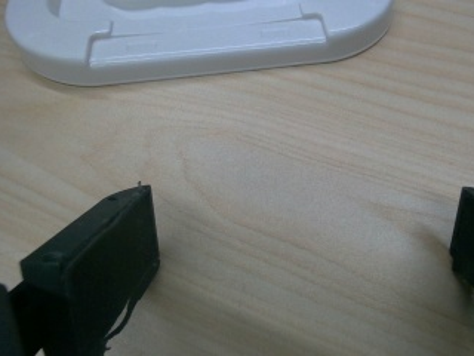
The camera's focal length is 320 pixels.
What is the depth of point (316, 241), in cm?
10.0
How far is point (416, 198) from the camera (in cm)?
10.6
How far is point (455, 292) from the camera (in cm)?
9.2
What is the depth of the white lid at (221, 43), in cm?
12.8
